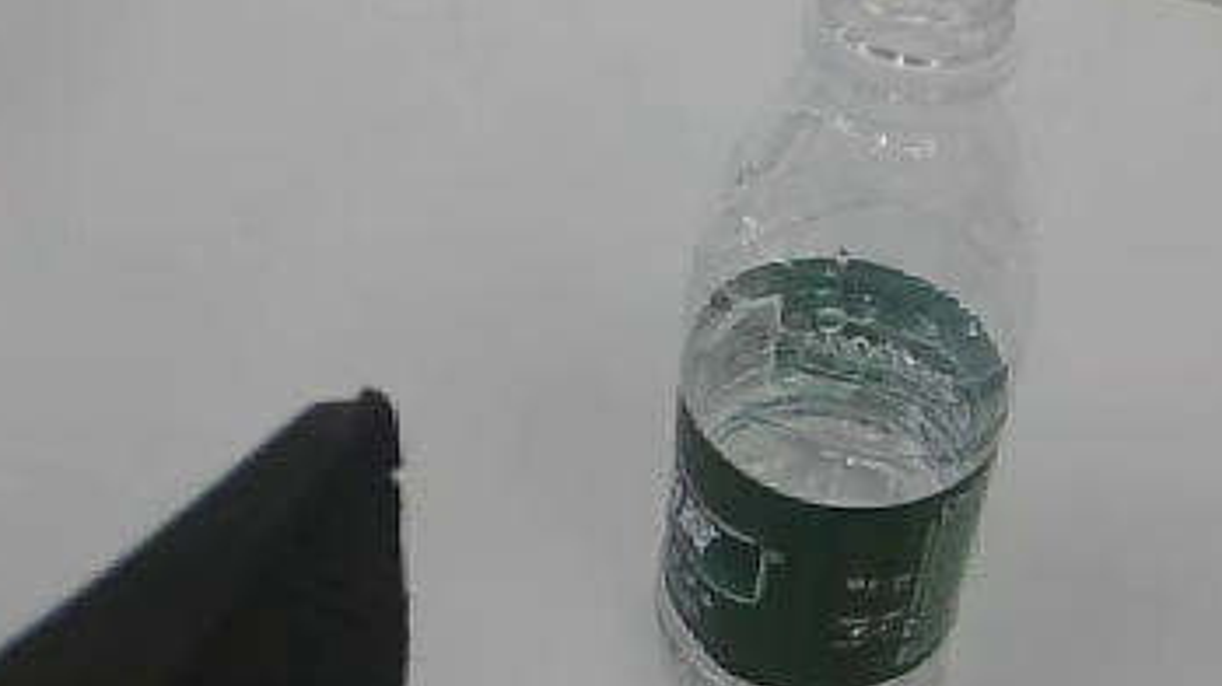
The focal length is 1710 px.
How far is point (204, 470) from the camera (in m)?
0.370
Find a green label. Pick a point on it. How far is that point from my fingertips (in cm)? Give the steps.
Where the fingertips would meet: pixel (838, 458), depth ≈ 12.1 cm
Green label: pixel (803, 596), depth ≈ 29.9 cm
Ahead = object depth − fingertip depth = 29.9 − 12.1 = 17.8 cm
Right of the fingertips ≈ -0.8 cm
Down from the fingertips ≈ 6.1 cm
Distance = √(ahead² + right² + down²) = √(17.8² + (-0.8)² + 6.1²) = 18.8 cm
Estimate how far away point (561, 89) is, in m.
0.487
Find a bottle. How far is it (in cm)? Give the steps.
Position in the image: (859, 302)
Edge pixels: (687, 305), (1021, 342)
Apparent size = √((1021 − 687)² + (342 − 305)²) = 336 px
Actual size ≈ 5.7 cm
Depth = focal length × actual size / apparent size = 1710 × 5.7 / 336 = 29.0 cm
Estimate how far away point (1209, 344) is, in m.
0.440
